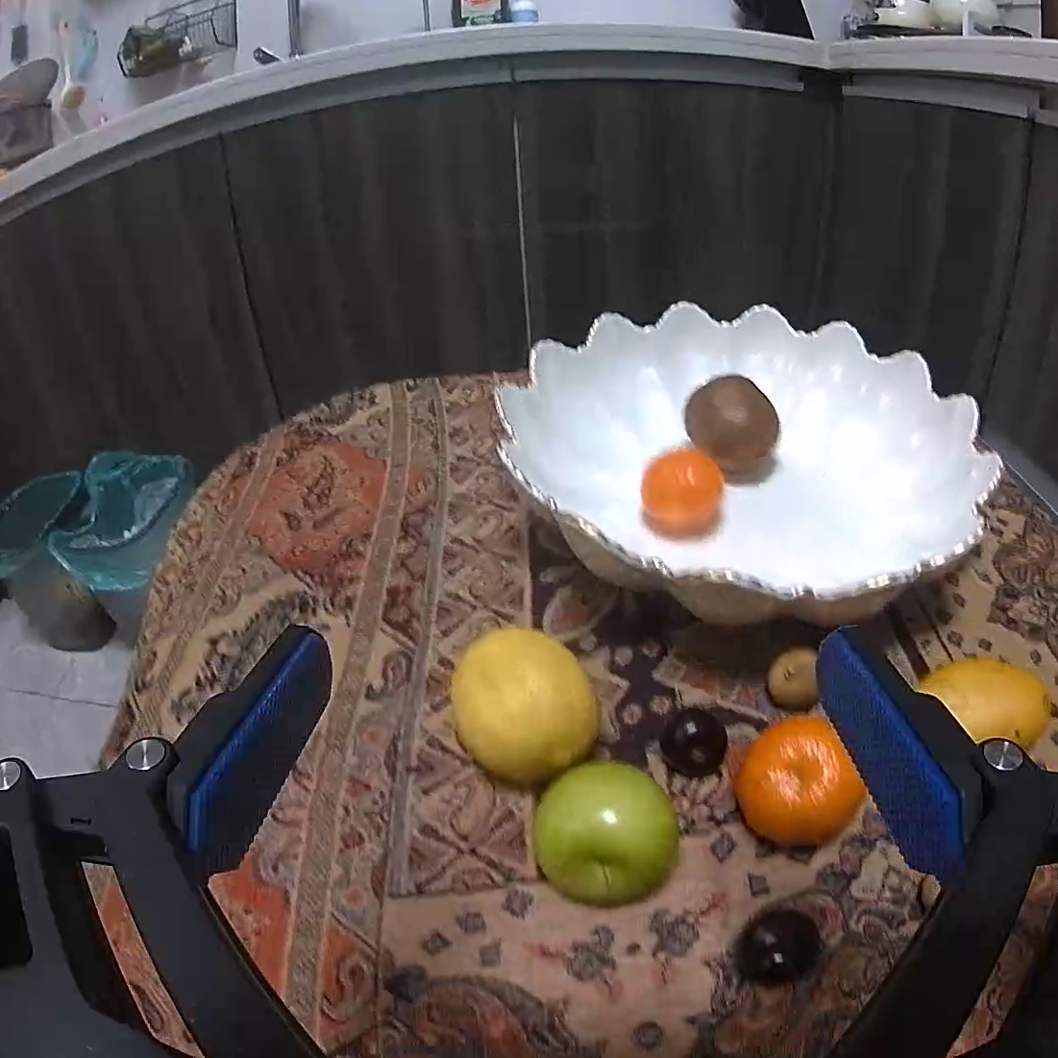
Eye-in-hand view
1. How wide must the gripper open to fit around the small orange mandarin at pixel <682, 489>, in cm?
4.4 centimetres.
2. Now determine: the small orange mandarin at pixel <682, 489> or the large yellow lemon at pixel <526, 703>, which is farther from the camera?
The small orange mandarin.
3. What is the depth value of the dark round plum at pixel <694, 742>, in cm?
19.9 centimetres.
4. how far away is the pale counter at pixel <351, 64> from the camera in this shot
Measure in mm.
566 millimetres.
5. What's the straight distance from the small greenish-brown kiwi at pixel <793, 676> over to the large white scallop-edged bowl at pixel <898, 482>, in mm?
168 millimetres.
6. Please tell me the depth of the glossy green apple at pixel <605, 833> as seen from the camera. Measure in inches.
6.0 inches.
